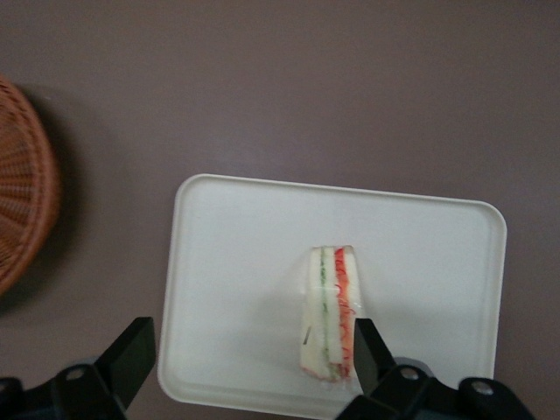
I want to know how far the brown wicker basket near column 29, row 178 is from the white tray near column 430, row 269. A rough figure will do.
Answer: 48 cm
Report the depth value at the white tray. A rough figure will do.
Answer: 39 cm
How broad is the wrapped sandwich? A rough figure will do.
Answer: 6 cm
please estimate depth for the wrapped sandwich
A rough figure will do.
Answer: 34 cm
